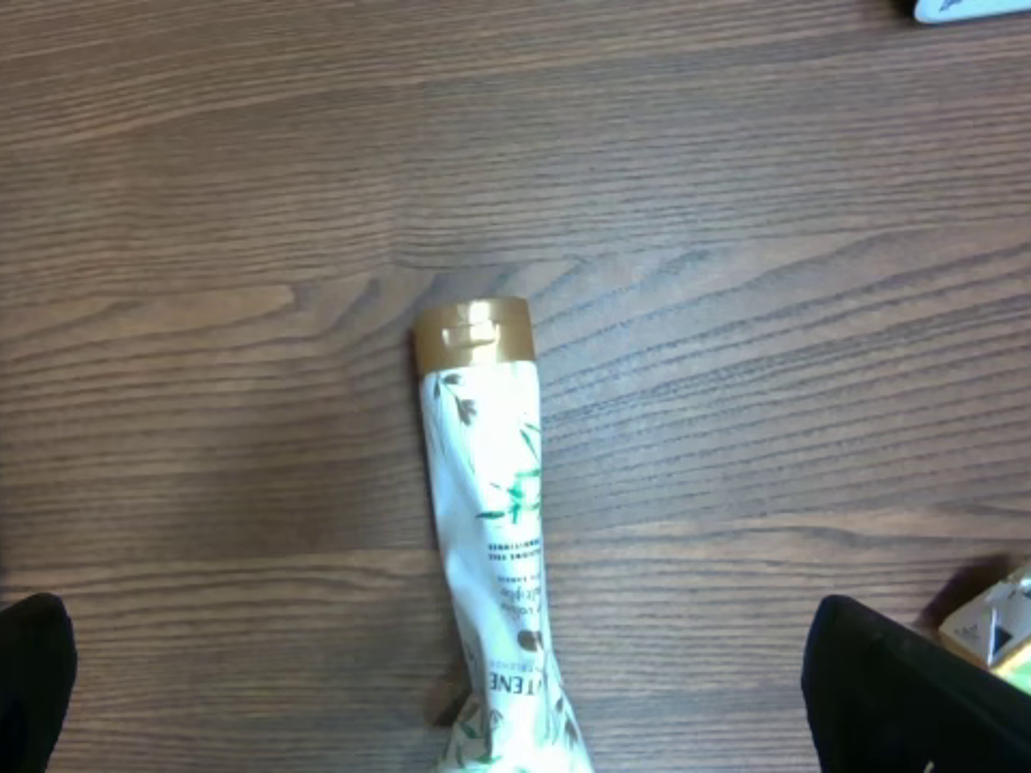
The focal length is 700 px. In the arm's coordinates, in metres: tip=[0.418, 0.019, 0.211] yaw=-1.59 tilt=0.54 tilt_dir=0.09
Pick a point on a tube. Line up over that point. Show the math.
Tube: pixel (516, 731)
Spot straight below the gripper: (452, 513)
Error right in the picture ≈ 0.023 m
Error up in the picture ≈ -0.077 m
Picture right, in the arm's axes = (cos(yaw), sin(yaw)) = (cos(-1.59), sin(-1.59)) = (-0.019, -1.000)
Picture up, in the arm's axes = (-sin(yaw), cos(yaw)) = (1.000, -0.019)
Move = error right · picture right + error up · picture up = 0.023 · (-0.019, -1.000) + (-0.077) · (1.000, -0.019) = (-0.077, -0.022) m
New position = tip + move = (0.418, 0.019) + (-0.077, -0.022) = (0.341, -0.003) m
Length of the move = √((-0.077)² + (-0.022)²) = 0.080 m
Lined up to begin with (within 0.02 m)? 0.080 ≥ 0.02, so no
